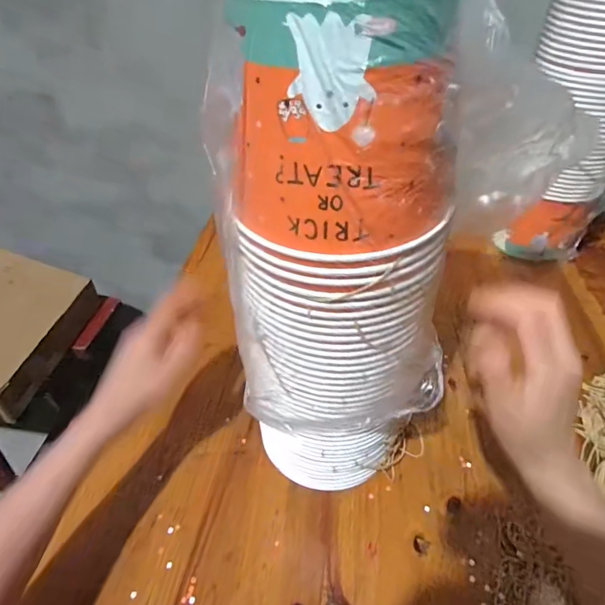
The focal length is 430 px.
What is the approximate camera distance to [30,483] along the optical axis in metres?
0.360

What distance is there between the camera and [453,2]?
20.6 cm

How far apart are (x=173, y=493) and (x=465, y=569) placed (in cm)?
31.4

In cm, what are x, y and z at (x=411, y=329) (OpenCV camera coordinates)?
(8.6, 2.1, 34.0)

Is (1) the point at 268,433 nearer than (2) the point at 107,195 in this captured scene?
Yes

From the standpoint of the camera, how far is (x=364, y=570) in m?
0.433

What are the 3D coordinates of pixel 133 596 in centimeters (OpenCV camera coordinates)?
(-16.0, 27.8, 42.1)

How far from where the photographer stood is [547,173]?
0.441 m

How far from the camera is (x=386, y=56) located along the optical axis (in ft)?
0.680

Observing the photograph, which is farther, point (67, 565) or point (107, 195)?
point (107, 195)

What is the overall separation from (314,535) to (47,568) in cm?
26.4

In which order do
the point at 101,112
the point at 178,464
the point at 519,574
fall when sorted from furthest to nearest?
the point at 101,112, the point at 178,464, the point at 519,574

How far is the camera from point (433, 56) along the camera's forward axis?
217 millimetres

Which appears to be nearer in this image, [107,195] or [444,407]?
[444,407]

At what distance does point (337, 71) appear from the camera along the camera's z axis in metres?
0.210

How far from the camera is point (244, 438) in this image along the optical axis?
1.773ft

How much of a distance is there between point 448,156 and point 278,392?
0.782 ft

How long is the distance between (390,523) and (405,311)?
0.885 feet

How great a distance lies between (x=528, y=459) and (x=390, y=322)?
13.1 centimetres

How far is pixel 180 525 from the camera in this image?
1.537 ft

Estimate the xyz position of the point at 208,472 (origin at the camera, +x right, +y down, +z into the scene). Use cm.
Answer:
(-11.0, 19.8, 51.2)

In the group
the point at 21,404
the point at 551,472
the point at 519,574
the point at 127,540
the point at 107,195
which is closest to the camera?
the point at 551,472

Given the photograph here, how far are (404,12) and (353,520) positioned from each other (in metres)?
0.454
